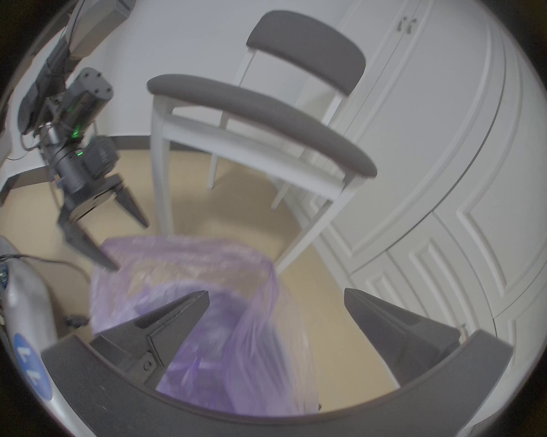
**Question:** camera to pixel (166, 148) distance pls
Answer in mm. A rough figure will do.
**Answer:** 201

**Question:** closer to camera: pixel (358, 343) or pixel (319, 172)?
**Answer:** pixel (319, 172)

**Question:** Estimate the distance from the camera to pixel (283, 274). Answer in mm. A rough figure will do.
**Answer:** 519

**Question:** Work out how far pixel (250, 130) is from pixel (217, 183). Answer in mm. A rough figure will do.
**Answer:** 474

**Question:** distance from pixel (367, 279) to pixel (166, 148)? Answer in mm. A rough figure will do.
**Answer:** 663

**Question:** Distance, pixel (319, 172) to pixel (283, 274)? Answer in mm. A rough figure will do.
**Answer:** 404

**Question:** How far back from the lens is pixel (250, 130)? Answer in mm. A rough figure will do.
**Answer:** 908

